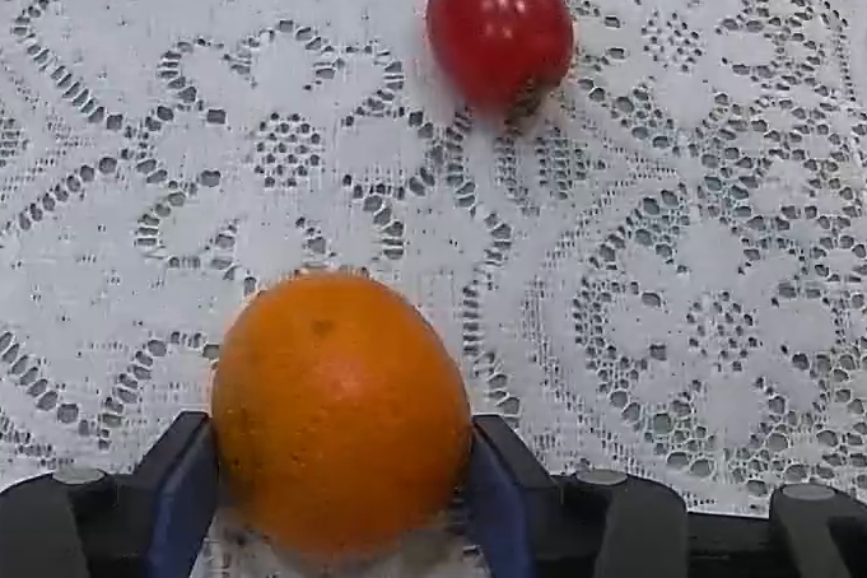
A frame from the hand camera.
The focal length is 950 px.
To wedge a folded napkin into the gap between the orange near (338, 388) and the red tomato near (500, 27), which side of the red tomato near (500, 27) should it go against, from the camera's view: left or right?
left
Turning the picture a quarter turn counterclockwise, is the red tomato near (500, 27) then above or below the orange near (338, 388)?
above
